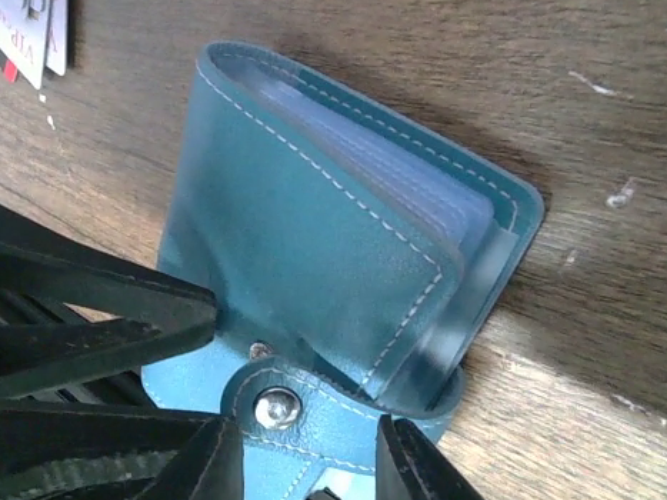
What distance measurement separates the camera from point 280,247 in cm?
11.5

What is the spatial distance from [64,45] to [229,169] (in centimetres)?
9.7

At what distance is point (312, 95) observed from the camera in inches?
4.63

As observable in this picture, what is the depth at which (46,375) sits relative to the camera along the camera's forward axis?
12.9cm

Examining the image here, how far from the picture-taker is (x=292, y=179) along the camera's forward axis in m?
0.108

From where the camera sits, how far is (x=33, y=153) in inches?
8.42

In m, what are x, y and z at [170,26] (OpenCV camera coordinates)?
(-0.043, -0.059, 0.145)

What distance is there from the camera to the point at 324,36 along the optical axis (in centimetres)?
11.8

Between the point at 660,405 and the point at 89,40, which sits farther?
the point at 89,40

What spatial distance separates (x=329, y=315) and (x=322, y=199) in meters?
0.024

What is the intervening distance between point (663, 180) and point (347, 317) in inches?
2.28

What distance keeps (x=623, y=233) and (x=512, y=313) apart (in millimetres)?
26

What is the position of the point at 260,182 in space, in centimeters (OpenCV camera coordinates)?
(-1.5, -1.4, 11.3)

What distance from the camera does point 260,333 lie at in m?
0.127

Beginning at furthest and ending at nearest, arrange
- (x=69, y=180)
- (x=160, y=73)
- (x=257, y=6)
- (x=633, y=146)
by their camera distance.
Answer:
(x=69, y=180) → (x=160, y=73) → (x=257, y=6) → (x=633, y=146)

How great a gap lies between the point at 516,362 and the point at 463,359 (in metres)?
0.012

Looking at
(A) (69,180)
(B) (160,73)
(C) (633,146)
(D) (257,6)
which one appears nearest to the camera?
(C) (633,146)

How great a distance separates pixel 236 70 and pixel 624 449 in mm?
107

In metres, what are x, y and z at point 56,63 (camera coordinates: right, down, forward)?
(-0.092, -0.062, 0.179)

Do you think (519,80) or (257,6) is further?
(257,6)

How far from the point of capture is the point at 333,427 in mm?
116

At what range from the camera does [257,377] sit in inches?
4.45
